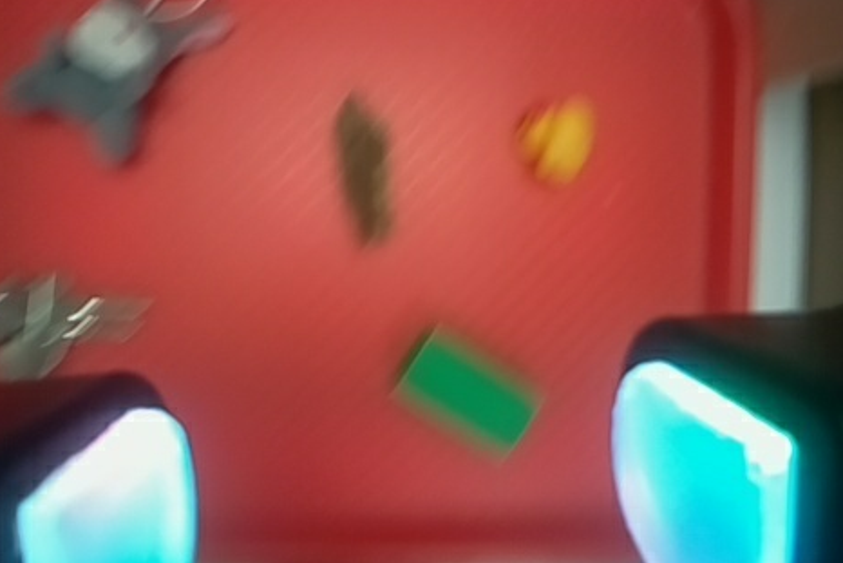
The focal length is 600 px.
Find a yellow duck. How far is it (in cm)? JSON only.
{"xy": [556, 134], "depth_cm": 26.0}
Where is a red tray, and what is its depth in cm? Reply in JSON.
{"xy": [456, 9], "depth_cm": 27.9}
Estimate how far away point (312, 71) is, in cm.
27.2
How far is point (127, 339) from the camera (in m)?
0.261
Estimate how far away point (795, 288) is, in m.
0.296
